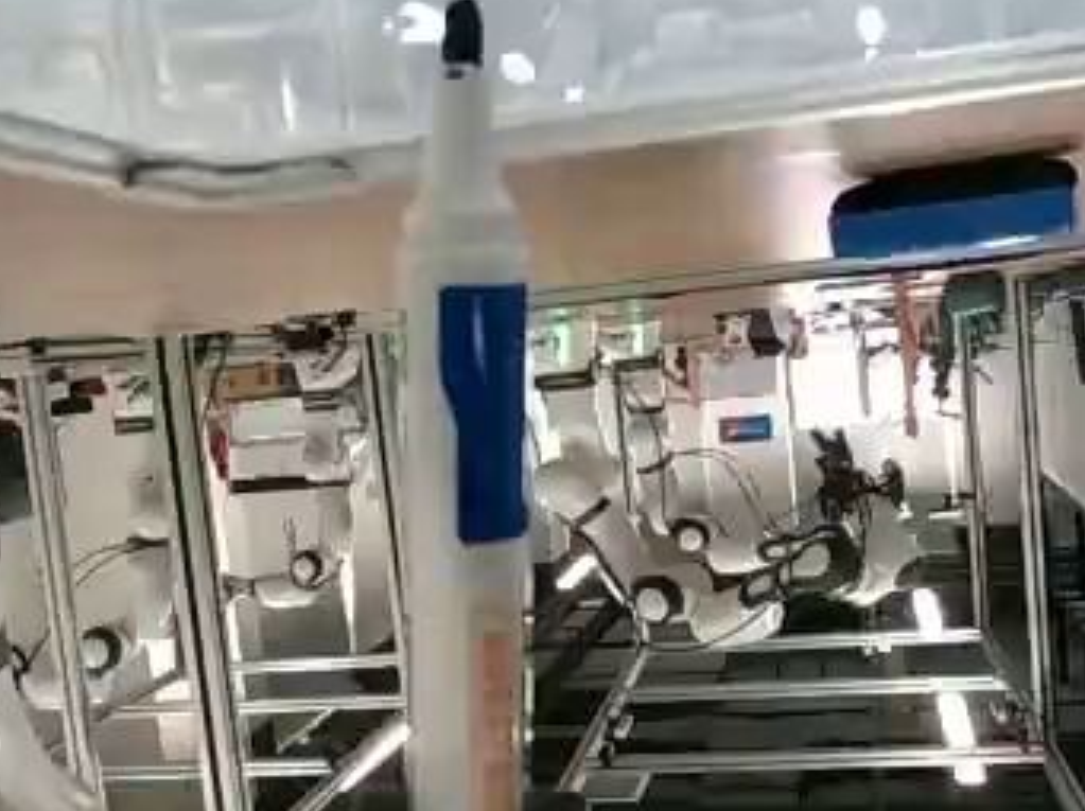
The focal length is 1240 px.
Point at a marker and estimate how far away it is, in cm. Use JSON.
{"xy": [462, 624], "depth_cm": 13.1}
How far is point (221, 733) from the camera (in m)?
1.504
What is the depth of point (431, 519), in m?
0.129
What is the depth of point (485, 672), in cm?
13.3
